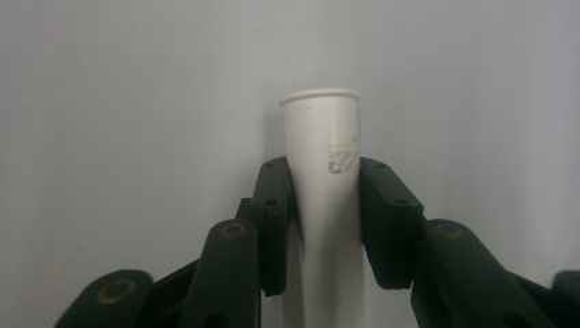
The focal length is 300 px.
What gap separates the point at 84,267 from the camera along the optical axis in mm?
104

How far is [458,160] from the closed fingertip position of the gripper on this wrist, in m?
0.058

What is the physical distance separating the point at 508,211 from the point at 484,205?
0.010 m

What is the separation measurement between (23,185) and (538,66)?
201 millimetres

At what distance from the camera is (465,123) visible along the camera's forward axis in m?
0.117

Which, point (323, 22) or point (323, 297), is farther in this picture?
point (323, 22)

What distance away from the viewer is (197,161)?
0.355 ft

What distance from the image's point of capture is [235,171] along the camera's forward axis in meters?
0.109

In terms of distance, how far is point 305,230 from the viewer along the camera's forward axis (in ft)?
0.258

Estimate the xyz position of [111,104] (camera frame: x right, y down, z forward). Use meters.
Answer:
(-0.064, -0.021, 0.106)

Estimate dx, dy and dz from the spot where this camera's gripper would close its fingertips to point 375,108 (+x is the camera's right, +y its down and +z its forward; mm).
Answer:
(24, -28, 2)

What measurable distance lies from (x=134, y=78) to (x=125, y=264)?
67 mm

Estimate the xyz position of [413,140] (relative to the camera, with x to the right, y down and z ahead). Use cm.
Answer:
(4.8, -0.9, 11.5)

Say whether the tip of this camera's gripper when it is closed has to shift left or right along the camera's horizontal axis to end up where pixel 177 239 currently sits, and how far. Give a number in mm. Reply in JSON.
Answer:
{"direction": "left", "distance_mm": 50}

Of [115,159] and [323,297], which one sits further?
[115,159]

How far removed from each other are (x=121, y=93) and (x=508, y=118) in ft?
0.490

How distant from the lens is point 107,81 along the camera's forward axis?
0.350ft

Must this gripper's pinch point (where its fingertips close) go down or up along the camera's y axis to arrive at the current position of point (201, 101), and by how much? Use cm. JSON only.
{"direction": "up", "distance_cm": 2.9}

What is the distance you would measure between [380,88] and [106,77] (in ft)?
0.335

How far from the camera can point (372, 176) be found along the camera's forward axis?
76mm

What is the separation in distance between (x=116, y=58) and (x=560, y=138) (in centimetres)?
17.5

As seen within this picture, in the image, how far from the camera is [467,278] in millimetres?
51

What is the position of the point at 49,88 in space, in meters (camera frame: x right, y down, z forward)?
(-0.086, -0.027, 0.105)

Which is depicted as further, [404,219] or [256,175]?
[256,175]

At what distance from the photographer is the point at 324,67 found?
0.113 m
